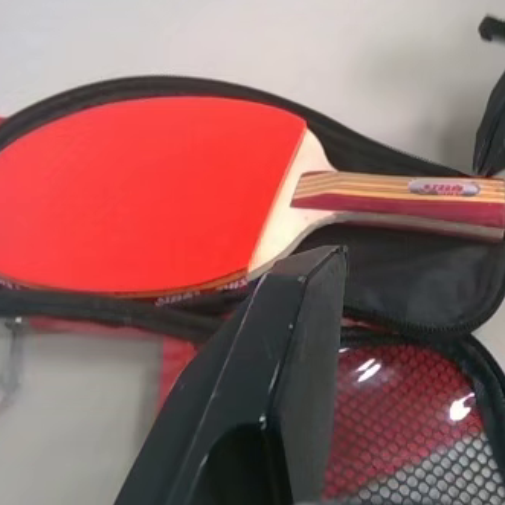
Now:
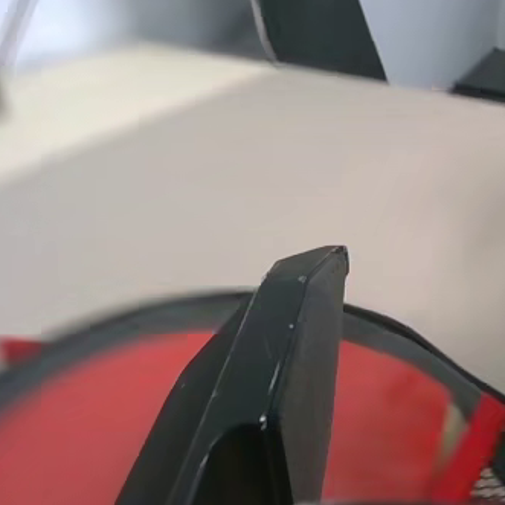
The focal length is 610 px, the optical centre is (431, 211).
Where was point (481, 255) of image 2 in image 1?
[348, 44]
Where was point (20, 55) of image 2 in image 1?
out of view
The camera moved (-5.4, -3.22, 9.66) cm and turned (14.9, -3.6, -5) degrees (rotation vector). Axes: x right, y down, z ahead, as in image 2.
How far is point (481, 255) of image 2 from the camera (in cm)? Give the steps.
Same point in image 1: (348, 44)
Lens distortion: small
With the camera's turn undone = (348, 44) rotated by (-14.9, 3.6, 5) degrees = (397, 202)
Shift in x = 397 - 481 = -84 px
Pixels from centre = 397 - 431 = -34 px
Depth = (focal length * move right - pixels from centre * move ahead) / shift = (610 * (-5.4) - (-34) * 9.66) / (-84) = (-3294 - (-328.44)) / (-84) = -2965.56 / (-84) = 35.3 cm
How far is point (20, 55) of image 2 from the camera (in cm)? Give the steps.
Same point in image 1: out of view, so can't triangulate
Estimated depth ≈ 65.7 cm
